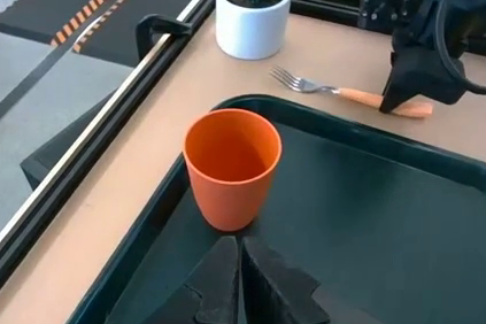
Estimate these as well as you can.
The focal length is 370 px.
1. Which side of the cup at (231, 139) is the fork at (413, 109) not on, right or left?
Left.
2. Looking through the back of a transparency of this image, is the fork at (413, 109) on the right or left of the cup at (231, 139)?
Left.
